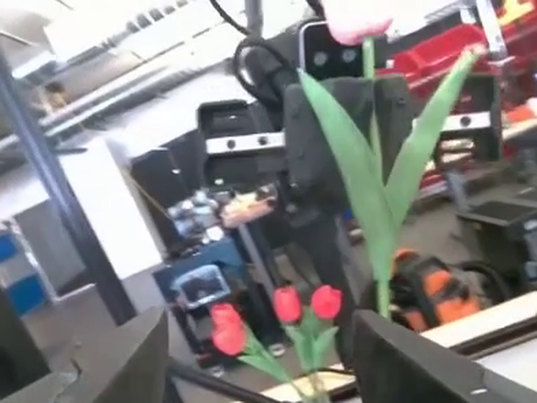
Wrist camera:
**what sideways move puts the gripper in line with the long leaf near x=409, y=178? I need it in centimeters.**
7.6 right

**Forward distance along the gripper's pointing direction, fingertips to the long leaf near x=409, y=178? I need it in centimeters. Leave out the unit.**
10.6

